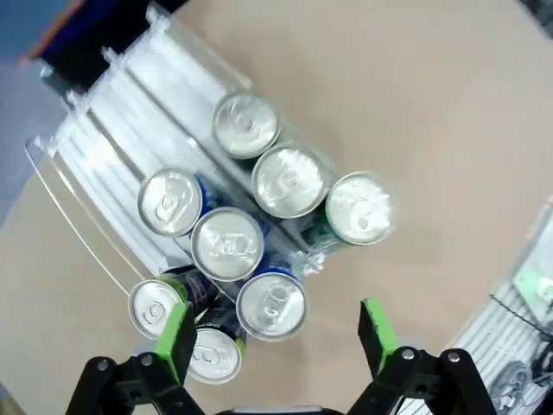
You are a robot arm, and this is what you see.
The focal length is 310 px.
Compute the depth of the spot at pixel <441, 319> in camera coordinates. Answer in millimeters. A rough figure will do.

around 353 millimeters

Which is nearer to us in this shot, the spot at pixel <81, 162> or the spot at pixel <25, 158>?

the spot at pixel <81, 162>

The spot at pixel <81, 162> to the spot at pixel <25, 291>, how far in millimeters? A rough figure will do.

around 230 millimeters

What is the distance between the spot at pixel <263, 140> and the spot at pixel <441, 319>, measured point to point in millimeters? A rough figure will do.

around 328 millimeters

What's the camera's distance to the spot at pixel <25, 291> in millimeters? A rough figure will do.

around 357 millimeters

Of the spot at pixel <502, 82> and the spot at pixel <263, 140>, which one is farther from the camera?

the spot at pixel <502, 82>

